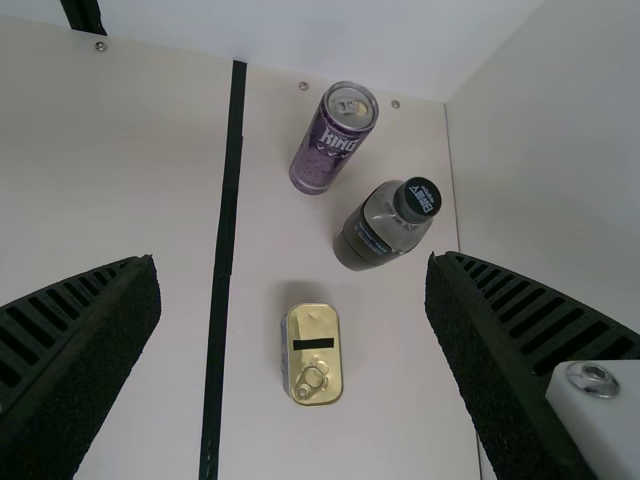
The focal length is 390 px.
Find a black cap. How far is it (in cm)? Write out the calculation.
Pixel: (416, 199)
Edges: (401, 216), (433, 184)
Size in the image = √((433 − 401)² + (216 − 184)²) = 45 px
Physical size ≈ 4.1 cm
Depth = focal length × physical size ÷ size in the image = 390 × 4.1 ÷ 45 = 35.5 cm
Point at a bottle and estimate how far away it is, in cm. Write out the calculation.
Pixel: (390, 224)
Edges: (365, 201), (412, 248)
Size in the image = √((412 − 365)² + (248 − 201)²) = 66 px
Physical size ≈ 6.4 cm
Depth = focal length × physical size ÷ size in the image = 390 × 6.4 ÷ 66 = 37.8 cm
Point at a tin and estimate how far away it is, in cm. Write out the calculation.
Pixel: (310, 329)
Edges: (307, 304), (313, 405)
Size in the image = √((313 − 307)² + (405 − 304)²) = 101 px
Physical size ≈ 9.8 cm
Depth = focal length × physical size ÷ size in the image = 390 × 9.8 ÷ 101 = 37.8 cm
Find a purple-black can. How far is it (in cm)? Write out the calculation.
Pixel: (345, 117)
Edges: (309, 127), (355, 150)
Size in the image = √((355 − 309)² + (150 − 127)²) = 51 px
Physical size ≈ 5.2 cm
Depth = focal length × physical size ÷ size in the image = 390 × 5.2 ÷ 51 = 39.8 cm
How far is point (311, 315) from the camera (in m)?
0.41
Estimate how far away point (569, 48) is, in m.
0.40
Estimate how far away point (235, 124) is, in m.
0.50
